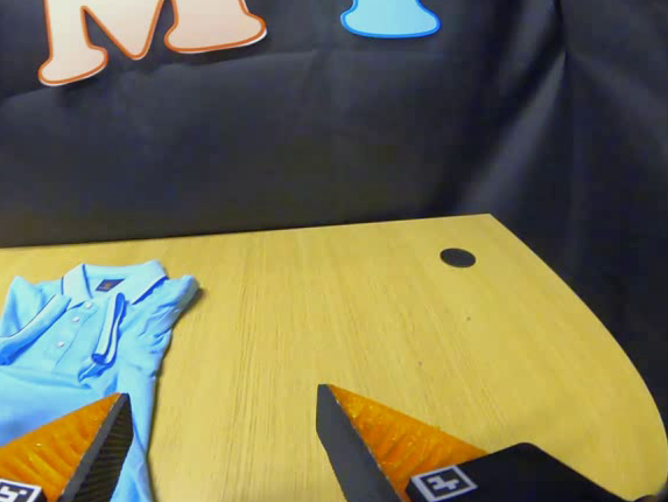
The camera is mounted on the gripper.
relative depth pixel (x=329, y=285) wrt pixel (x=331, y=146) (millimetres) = -100
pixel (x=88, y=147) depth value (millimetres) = 462
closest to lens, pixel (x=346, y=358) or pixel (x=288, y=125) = pixel (x=346, y=358)
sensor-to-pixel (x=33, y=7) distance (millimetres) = 307
